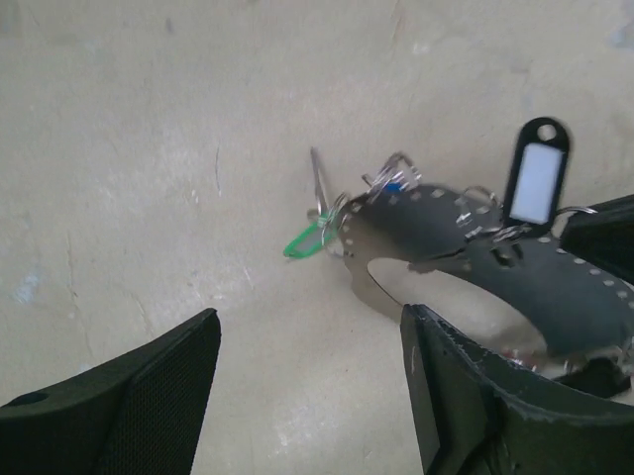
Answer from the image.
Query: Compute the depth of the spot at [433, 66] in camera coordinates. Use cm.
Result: 27.0cm
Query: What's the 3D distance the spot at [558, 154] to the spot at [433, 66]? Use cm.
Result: 13.5cm
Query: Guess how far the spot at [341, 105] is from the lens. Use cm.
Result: 27.3cm
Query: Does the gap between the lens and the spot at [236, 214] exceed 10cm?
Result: Yep
